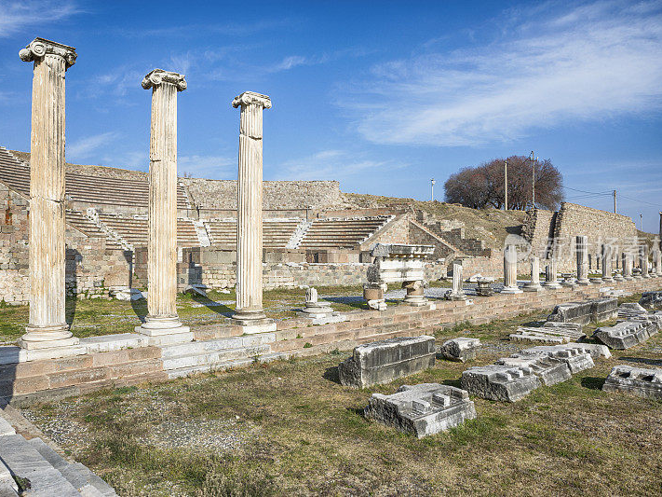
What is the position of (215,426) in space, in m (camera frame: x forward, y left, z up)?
(5.01, 1.29, -1.98)

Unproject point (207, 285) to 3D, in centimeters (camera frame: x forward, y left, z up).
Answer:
(1706, 469, -141)

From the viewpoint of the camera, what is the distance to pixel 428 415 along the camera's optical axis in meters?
4.80

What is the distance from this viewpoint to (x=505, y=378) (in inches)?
237

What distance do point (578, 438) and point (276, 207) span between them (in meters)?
36.5

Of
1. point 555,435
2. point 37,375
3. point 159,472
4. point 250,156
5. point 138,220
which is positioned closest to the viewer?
point 159,472

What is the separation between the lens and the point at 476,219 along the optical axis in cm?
4334

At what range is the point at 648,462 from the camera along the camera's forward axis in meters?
4.12

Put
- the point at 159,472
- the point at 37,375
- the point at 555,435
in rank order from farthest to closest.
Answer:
the point at 37,375, the point at 555,435, the point at 159,472

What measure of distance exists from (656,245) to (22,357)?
39836 millimetres

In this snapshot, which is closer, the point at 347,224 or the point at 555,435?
the point at 555,435

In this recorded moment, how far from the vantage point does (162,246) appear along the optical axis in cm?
803

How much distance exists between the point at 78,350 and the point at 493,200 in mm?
56077

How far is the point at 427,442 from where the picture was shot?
457 cm

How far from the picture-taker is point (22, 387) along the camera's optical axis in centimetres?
575

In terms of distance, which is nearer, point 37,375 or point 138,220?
point 37,375

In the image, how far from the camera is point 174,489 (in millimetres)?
3646

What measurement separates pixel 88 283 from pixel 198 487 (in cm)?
1376

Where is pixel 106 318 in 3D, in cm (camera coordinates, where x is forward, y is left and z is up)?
(1029, 511, -159)

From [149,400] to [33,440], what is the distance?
1.81 meters

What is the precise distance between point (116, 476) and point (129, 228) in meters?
26.5

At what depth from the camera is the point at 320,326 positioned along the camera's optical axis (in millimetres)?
9356

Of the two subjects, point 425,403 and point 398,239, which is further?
point 398,239
